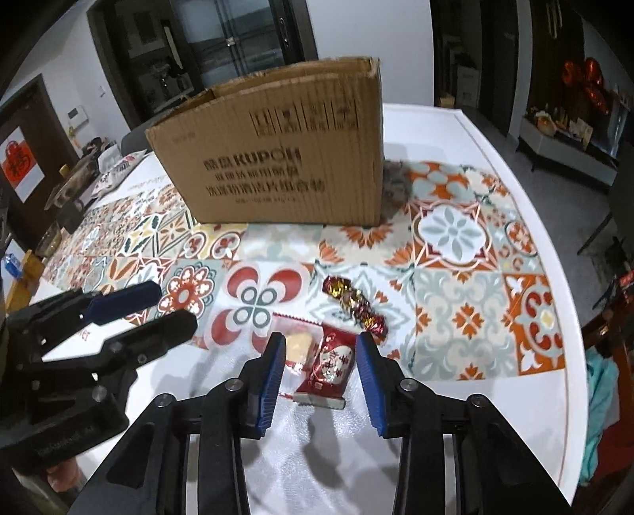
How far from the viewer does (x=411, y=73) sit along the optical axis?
859 mm

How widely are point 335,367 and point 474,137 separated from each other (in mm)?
461

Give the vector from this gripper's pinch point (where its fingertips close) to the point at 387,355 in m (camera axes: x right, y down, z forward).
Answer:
(0.048, 0.024, 0.038)

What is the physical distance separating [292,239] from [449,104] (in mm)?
1347

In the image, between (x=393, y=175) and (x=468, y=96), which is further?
(x=468, y=96)

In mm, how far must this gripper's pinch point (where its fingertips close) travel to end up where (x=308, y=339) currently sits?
48

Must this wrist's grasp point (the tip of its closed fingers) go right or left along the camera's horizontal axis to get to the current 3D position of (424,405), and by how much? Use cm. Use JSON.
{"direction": "right", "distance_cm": 3.4}

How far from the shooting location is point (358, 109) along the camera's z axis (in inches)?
5.43

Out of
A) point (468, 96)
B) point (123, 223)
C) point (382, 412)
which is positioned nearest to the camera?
point (382, 412)

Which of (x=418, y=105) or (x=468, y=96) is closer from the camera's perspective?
(x=418, y=105)

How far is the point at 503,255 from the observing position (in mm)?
194

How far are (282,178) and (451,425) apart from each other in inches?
8.39

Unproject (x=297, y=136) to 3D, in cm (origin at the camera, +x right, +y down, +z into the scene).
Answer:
(-1.8, -10.4, 16.6)

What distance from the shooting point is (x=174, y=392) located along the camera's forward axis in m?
0.17

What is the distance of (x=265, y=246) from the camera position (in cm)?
25.0

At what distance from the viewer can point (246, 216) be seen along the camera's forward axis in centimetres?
26.3

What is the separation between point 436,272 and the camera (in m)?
0.20

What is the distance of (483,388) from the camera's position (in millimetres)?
136

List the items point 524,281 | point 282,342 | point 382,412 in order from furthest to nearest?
point 524,281
point 282,342
point 382,412

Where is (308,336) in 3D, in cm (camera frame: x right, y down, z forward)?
(-0.9, 4.7, 17.6)

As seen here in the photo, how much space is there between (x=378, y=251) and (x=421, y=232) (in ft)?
0.17

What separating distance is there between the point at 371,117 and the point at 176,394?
0.896 feet

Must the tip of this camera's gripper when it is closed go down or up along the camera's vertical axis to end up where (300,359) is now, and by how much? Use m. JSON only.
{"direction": "down", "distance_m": 0.025}

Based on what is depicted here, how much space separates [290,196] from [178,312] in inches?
6.01

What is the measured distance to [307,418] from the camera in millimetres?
150

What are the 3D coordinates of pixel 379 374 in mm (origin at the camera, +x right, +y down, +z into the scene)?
(23, 40, 88)

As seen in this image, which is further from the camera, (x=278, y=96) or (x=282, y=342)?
(x=278, y=96)
